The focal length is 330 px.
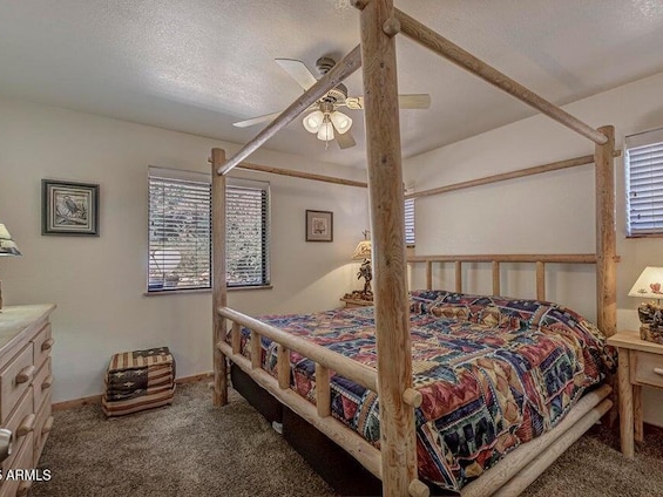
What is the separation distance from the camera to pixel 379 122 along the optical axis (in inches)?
42.2

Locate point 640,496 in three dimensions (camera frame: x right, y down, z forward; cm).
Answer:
(153, 123, 159)

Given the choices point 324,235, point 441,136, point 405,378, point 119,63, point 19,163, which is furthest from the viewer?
point 324,235

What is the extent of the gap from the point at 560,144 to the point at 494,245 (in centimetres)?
99

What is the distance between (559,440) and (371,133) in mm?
1840

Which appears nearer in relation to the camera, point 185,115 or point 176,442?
point 176,442

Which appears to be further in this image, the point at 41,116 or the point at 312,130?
the point at 41,116

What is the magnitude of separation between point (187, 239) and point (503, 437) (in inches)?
120

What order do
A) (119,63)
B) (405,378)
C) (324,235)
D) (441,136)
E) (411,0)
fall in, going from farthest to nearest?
(324,235)
(441,136)
(119,63)
(411,0)
(405,378)

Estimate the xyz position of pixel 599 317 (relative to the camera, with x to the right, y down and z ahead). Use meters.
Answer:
(1.87, 0.48, 2.24)

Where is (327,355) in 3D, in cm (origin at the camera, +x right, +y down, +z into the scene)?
(-1, 45, 140)

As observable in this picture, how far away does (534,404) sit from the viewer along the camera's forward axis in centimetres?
156

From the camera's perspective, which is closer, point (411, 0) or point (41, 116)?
point (411, 0)

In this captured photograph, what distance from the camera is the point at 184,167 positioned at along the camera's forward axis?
3316 millimetres

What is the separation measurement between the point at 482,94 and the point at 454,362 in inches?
79.0

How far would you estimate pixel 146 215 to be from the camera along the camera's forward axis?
10.3ft

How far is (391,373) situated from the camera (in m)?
1.07

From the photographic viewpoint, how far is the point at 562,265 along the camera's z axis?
8.59 feet

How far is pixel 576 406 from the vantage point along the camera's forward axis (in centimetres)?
186

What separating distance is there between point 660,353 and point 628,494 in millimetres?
742

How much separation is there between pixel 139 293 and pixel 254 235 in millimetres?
1250

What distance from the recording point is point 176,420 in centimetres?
250

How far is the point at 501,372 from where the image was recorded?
5.07ft
